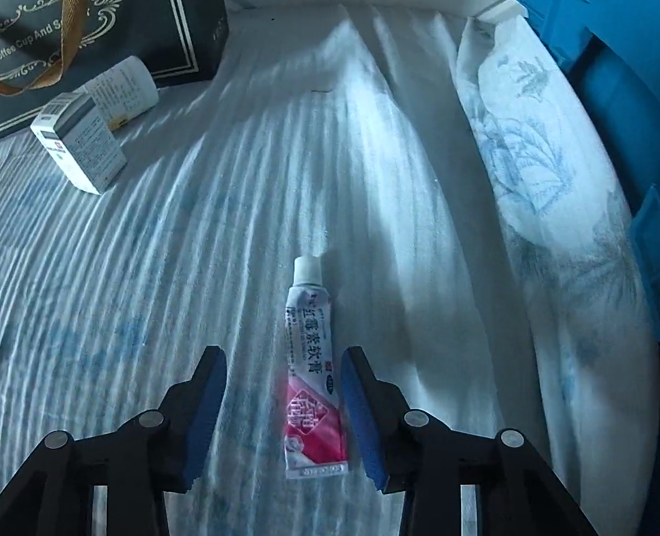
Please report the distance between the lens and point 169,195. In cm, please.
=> 15.0cm.
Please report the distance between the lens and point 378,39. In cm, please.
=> 22.5cm.
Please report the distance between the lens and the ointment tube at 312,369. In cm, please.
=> 11.1cm.
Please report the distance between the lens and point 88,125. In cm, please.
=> 12.1cm.
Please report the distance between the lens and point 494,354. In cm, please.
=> 11.5cm.
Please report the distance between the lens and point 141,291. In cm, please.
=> 12.7cm.
